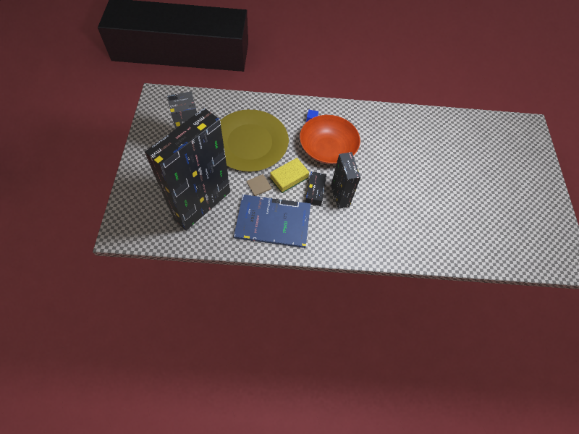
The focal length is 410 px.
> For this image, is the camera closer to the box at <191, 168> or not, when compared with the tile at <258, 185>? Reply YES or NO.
YES
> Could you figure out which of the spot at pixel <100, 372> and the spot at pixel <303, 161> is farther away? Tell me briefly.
the spot at pixel <100, 372>
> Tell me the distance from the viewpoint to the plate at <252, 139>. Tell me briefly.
About 1.34 m.
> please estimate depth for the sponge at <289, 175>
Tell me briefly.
Looks like 1.25 m.
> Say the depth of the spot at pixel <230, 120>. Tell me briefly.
1.37 m from the camera.
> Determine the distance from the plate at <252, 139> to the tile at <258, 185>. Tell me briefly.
Estimated: 0.18 m.
